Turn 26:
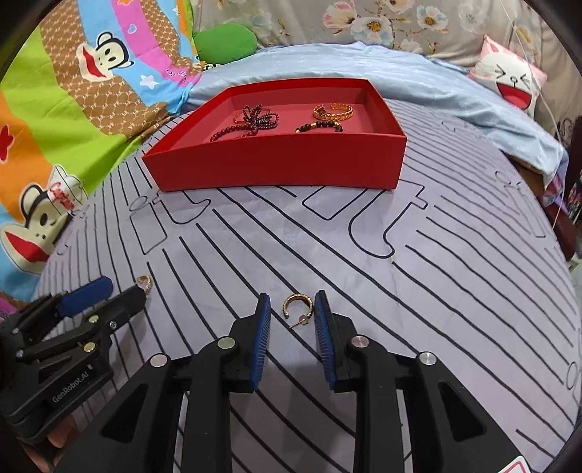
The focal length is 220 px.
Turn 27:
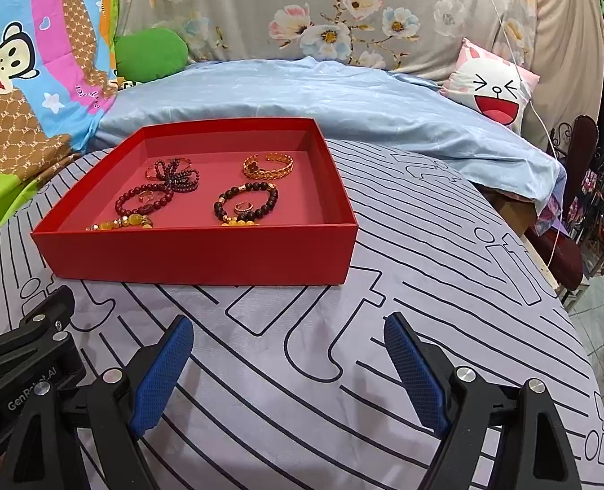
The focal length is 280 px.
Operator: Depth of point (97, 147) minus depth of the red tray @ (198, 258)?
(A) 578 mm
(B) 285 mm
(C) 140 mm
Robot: B
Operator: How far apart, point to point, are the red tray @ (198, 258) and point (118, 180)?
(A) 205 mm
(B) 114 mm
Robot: A
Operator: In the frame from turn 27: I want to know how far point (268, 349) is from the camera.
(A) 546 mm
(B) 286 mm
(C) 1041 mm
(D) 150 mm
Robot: D
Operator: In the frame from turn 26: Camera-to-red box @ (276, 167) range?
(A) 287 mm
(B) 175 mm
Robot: B
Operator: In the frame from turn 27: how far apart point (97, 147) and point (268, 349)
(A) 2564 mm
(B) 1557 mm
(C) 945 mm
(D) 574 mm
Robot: D
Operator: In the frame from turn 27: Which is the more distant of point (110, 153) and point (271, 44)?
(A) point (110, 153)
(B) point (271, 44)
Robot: B
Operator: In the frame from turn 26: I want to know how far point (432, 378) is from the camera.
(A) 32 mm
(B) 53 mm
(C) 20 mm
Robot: B
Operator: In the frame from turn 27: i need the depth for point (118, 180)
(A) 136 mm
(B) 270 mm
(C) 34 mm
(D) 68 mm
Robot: B
